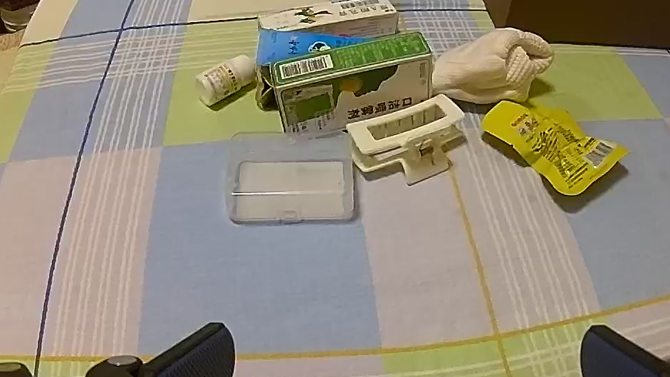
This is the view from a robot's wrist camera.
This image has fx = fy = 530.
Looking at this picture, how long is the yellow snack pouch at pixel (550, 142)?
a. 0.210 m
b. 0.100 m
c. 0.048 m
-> b
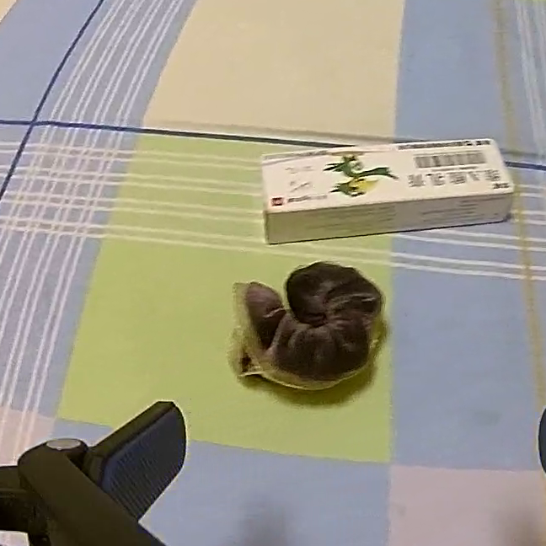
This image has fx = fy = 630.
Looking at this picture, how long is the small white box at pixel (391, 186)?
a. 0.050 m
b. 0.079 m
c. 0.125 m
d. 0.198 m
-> c
